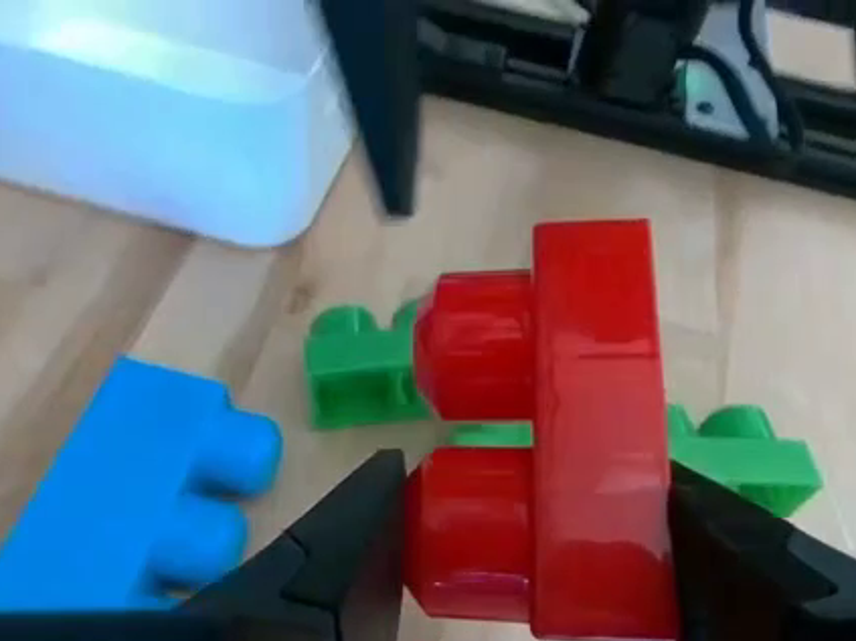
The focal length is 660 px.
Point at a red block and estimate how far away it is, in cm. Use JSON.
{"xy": [537, 538], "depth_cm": 8.6}
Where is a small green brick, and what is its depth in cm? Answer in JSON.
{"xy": [361, 385], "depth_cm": 22.9}
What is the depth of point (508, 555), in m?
0.09
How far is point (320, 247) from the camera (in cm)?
29.0
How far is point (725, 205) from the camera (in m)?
0.34
